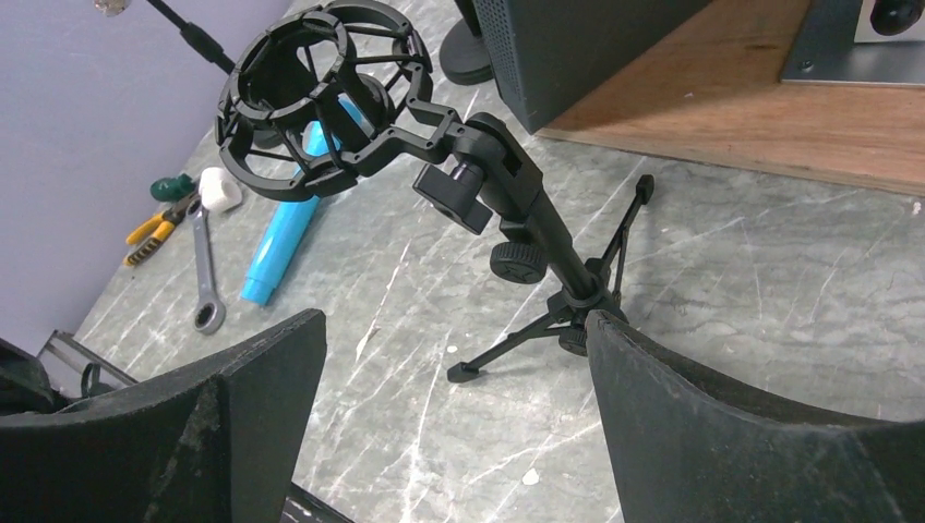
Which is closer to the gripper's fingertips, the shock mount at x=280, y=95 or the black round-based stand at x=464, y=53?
shock mount
